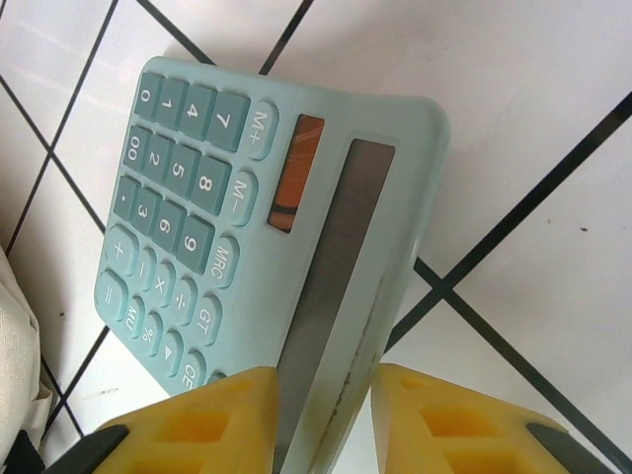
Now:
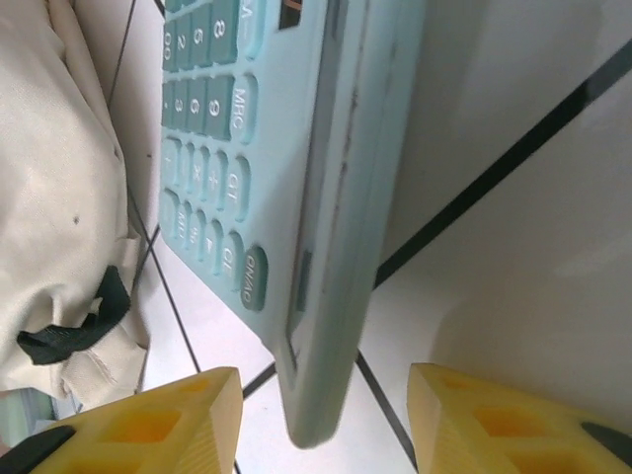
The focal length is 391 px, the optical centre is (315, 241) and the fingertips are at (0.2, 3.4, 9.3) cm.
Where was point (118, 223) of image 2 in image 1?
[31, 390]
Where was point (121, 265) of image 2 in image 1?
[31, 427]
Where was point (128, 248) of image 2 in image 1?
[39, 408]
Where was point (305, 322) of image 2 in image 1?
out of view
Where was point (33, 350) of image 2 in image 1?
out of view
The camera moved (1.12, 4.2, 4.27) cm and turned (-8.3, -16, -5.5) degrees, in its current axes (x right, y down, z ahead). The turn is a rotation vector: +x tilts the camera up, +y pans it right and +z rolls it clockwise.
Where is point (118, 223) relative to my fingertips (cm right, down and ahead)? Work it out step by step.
In image 1: (31, 390)
Lens distortion: small
With the camera's turn undone = (31, 390) rotated by (8.3, 16, 5.5) degrees = (171, 294)
Disparity in y = 294 - 223 = 71 px
Pixels from centre = 294 - 241 = 53 px
Depth = (focal length * move down - pixels from centre * move ahead) / disparity = (391 * 4.2 - 53 * 4.27) / 71 = (1642.2 - 226.31) / 71 = 1415.89 / 71 = 19.9 cm
Right of the camera = (x - centre x) * depth / focal length = (118 - 315) * 19.9 / 391 = -10.0 cm
Down from the camera = (y - centre y) * depth / focal length = (223 - 241) * 19.9 / 391 = -0.9 cm
From the fingertips = (right, down, depth) - fingertips = (-10.0, -0.9, 19.9) - (0.2, 3.4, 9.3) = (-10.2, -4.3, 10.6) cm
Would the fingertips close on that exact spot? no
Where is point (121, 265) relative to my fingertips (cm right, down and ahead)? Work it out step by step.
In image 1: (31, 427)
Lens distortion: small
With the camera's turn undone = (31, 427) rotated by (8.3, 16, 5.5) degrees = (171, 323)
Disparity in y = 323 - 265 = 58 px
Pixels from centre = 323 - 241 = 82 px
Depth = (focal length * move down - pixels from centre * move ahead) / disparity = (391 * 4.2 - 82 * 4.27) / 58 = (1642.2 - 350.14) / 58 = 1292.06 / 58 = 22.3 cm
Right of the camera = (x - centre x) * depth / focal length = (121 - 315) * 22.3 / 391 = -11.1 cm
Down from the camera = (y - centre y) * depth / focal length = (265 - 241) * 22.3 / 391 = 1.4 cm
From the fingertips = (right, down, depth) - fingertips = (-11.1, 1.4, 22.3) - (0.2, 3.4, 9.3) = (-11.3, -2.0, 13.0) cm
Would the fingertips close on that exact spot? no
